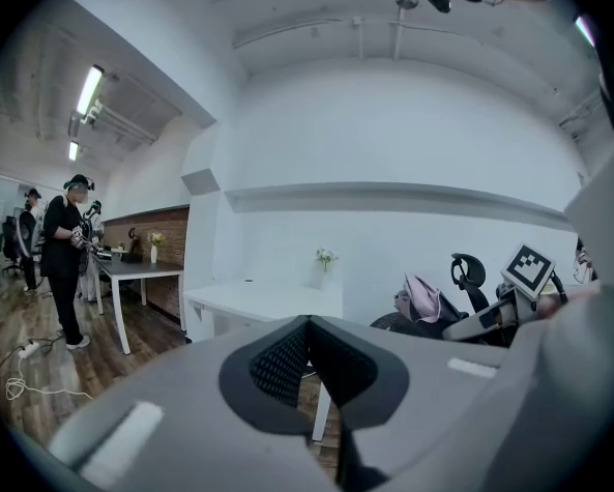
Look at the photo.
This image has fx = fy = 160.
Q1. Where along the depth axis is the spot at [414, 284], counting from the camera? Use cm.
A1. 22.8cm, roughly.

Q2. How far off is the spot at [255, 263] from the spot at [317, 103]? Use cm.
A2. It comes to 143.1cm.

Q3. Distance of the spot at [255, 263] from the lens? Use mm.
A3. Somewhere near 1237mm.

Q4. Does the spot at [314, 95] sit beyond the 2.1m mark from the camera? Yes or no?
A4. no

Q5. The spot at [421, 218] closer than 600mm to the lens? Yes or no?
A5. no

